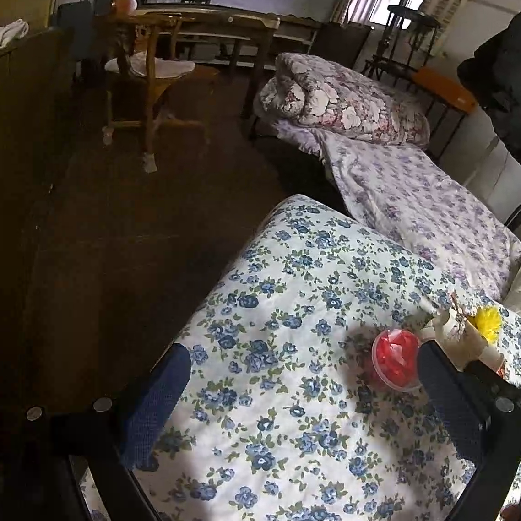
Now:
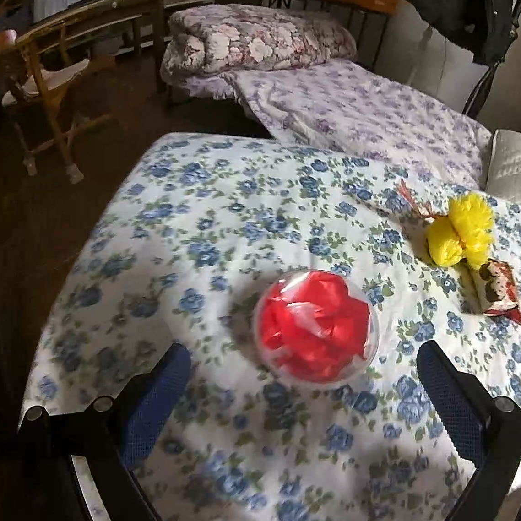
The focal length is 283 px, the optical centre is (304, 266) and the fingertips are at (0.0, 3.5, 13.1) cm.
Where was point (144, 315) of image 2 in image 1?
[291, 326]
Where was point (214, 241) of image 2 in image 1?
[339, 294]
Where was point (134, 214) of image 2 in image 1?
[284, 255]
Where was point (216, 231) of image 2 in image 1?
[340, 287]
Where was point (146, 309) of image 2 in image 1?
[292, 323]
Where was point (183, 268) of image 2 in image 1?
[319, 305]
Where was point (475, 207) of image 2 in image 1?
[493, 316]
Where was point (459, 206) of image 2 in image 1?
[483, 313]
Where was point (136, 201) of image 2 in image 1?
[284, 244]
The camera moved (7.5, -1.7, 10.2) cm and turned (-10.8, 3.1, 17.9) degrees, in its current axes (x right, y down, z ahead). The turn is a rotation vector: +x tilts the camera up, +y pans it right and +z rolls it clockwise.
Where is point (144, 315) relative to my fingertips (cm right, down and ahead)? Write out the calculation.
Match in image 1: (291, 326)
Lens distortion: too large to triangulate
Depth: about 13.7 cm
Right of the camera: about -8.8 cm
Down from the camera: about 2.7 cm
From the fingertips = (right, down, depth) - fingertips = (-8.8, 2.7, 13.7) - (0.0, 3.5, 13.1) = (-8.8, -0.8, 0.6) cm
If I closed now, would that point be between the fingertips? no
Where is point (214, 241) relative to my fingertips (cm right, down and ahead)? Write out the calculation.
Match in image 1: (339, 294)
Lens distortion: small
Without the rotation = (339, 294) rotated by (10.8, -3.1, -17.9) degrees = (322, 232)
Parallax in x = 322 - 214 = 108 px
Pixels from centre = 322 - 304 = 18 px
Depth = (focal length * move right - pixels from centre * move ahead) / parallax = (283 * 7.5 - 18 * 10.2) / 108 = (2122.5 - 183.6) / 108 = 1938.9 / 108 = 18.0 cm
Right of the camera: about -5.9 cm
Down from the camera: about -1.6 cm
From the fingertips = (right, down, depth) - fingertips = (-5.9, -1.6, 18.0) - (0.0, 3.5, 13.1) = (-5.9, -5.1, 4.9) cm
If I closed now, would that point be between the fingertips? no
